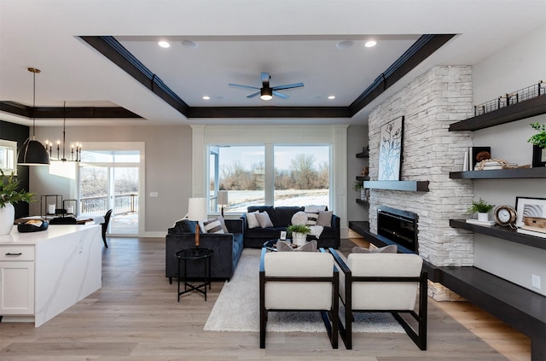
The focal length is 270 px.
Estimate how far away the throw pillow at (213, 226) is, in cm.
469.1
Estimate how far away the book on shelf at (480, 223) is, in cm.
291.2
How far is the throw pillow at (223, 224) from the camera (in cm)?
520.5
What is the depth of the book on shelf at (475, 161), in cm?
313.1
